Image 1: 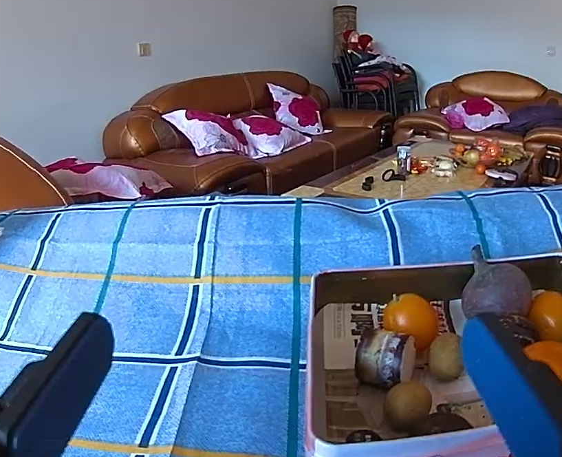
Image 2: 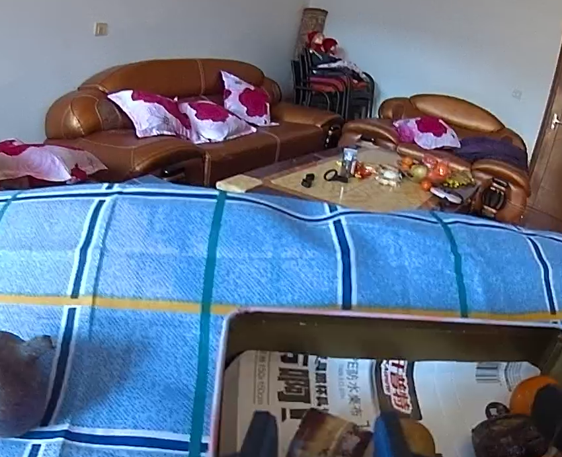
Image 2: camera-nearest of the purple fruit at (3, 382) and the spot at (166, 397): purple fruit at (3, 382)
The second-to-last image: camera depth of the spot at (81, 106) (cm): 222.2
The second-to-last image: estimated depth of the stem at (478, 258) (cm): 27.5
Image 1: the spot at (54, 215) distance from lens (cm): 37.5
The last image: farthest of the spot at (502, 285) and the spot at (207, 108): spot at (207, 108)
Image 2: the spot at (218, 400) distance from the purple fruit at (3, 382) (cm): 9.8
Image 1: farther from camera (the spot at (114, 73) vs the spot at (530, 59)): spot at (530, 59)
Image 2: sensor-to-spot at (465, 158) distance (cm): 291.8
